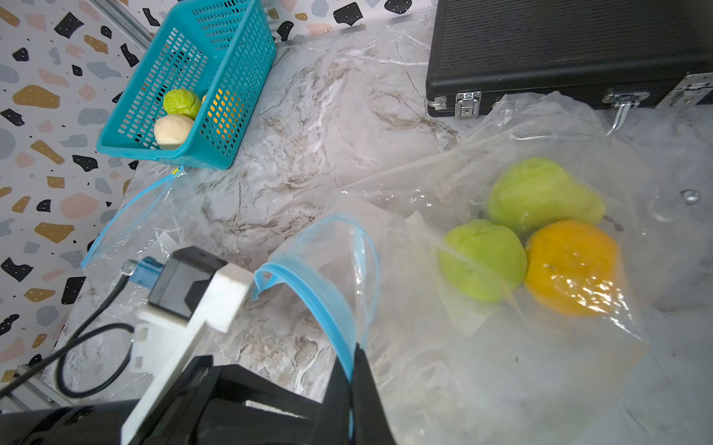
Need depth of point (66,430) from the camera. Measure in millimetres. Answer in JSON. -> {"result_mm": 128}
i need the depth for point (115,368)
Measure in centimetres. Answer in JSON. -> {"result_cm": 41.2}
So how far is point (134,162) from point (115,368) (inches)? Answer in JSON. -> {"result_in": 18.6}
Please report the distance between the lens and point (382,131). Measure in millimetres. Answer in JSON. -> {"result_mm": 382}
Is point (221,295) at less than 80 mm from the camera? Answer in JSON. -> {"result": false}
